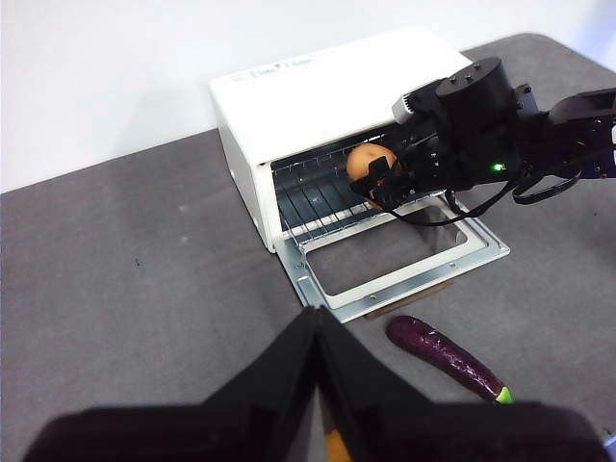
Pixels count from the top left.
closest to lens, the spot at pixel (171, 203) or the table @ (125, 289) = the table @ (125, 289)
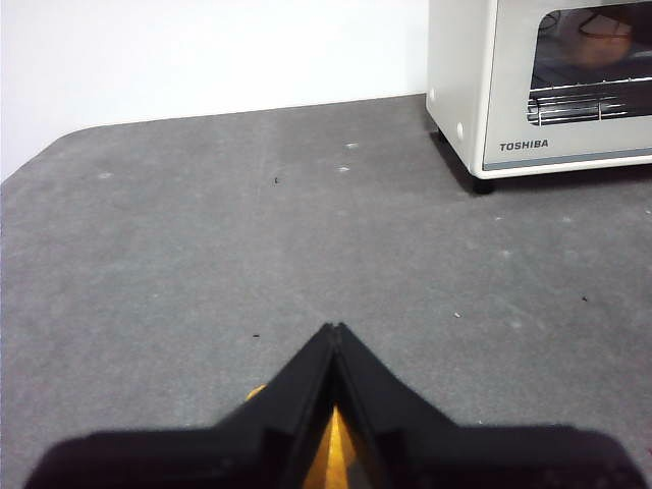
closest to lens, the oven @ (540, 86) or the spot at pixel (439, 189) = the oven @ (540, 86)
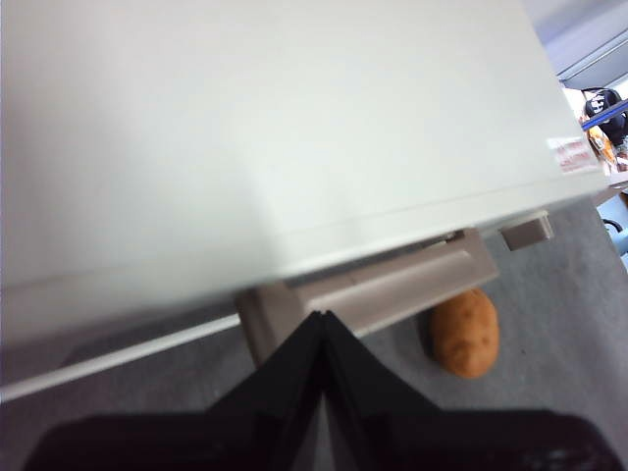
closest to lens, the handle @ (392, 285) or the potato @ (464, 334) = the handle
